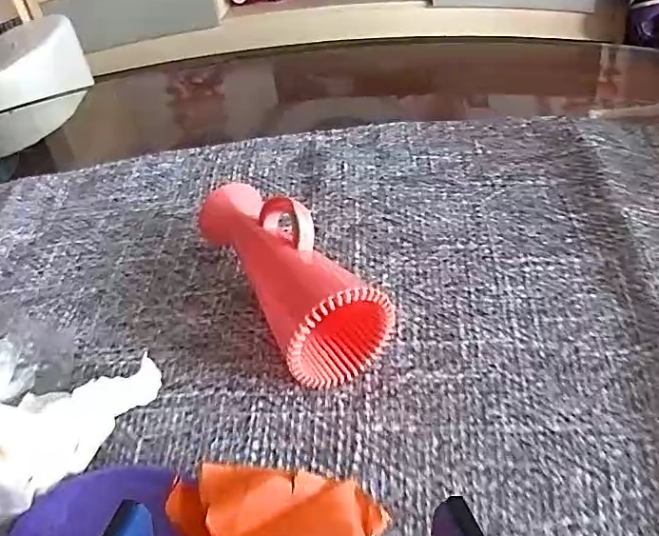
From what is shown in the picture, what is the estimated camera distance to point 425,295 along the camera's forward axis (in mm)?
214

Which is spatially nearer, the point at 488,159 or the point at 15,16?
the point at 488,159

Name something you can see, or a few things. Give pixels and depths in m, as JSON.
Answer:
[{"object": "grey woven tablecloth", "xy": [622, 408], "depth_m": 0.170}]

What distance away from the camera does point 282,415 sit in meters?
0.184

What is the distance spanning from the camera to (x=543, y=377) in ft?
0.599

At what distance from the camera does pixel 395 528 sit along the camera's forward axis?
0.500 ft

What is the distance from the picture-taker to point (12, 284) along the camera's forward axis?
0.824 feet

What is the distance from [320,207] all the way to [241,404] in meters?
0.102

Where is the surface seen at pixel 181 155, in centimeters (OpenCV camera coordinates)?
(-7.8, -6.2, 30.4)

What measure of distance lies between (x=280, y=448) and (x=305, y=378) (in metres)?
0.024

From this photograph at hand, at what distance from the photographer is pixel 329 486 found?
136mm

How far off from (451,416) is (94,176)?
232mm

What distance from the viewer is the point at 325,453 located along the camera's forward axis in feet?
0.565

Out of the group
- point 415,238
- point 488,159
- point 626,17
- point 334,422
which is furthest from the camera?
point 626,17

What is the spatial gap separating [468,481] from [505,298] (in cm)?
7.4

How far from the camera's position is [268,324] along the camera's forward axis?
19.3 cm

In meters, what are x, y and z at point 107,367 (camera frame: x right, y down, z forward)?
(-0.083, 0.036, 0.207)

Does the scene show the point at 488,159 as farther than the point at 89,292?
Yes
